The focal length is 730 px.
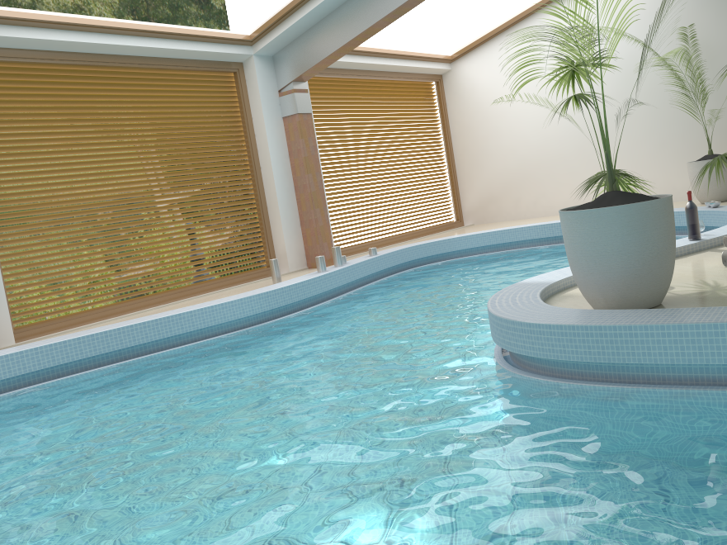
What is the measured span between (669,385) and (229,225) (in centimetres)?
737

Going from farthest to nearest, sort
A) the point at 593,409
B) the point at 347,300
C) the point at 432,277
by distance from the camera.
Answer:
the point at 432,277 > the point at 347,300 > the point at 593,409

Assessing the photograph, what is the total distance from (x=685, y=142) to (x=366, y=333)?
26.2ft

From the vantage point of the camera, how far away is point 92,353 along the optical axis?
667 centimetres

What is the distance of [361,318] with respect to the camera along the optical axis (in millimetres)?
7189

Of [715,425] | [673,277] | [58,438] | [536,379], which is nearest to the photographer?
[715,425]

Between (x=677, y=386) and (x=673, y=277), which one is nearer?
(x=677, y=386)

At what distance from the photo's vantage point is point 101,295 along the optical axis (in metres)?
8.50

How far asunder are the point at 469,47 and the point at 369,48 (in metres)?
2.66

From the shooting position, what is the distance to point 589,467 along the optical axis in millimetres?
2877

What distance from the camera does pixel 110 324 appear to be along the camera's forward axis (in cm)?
707

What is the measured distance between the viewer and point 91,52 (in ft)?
27.2

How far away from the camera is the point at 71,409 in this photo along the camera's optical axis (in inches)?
208

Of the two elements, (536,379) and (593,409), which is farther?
(536,379)

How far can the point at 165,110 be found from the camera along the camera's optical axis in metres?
9.42

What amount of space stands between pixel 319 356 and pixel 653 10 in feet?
30.4

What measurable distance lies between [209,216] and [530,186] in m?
6.48

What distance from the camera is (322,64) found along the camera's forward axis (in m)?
9.94

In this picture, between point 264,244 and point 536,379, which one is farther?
point 264,244

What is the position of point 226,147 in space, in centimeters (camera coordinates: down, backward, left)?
(-174, -1012, 190)

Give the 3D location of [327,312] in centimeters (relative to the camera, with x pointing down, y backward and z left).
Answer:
(43, -791, 39)

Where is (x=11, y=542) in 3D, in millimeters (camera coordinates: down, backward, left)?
(1119, -3065, 1464)

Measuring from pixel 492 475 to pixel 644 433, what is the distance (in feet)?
2.36
